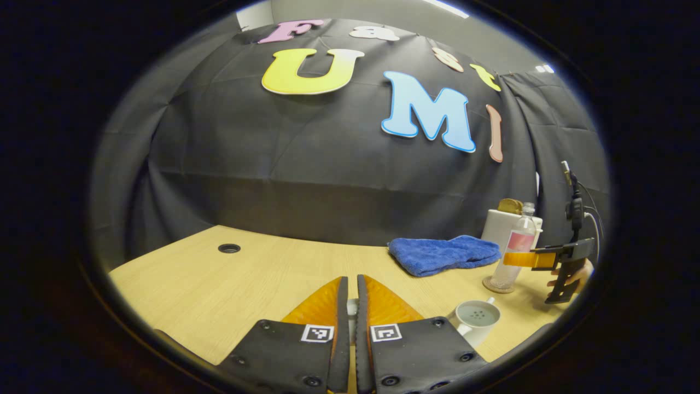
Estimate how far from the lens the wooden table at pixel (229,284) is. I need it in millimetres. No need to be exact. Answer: 203 millimeters.
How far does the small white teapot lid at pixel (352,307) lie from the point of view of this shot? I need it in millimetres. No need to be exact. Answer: 90 millimeters.
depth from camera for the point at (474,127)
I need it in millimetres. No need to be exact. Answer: 516 millimeters.
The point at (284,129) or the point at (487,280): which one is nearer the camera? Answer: The point at (487,280).
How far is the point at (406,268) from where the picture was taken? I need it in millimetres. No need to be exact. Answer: 360 millimeters.
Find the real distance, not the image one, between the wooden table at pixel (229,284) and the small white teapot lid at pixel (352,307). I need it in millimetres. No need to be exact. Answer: 238 millimeters.
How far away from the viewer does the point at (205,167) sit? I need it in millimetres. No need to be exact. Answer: 417 millimeters.
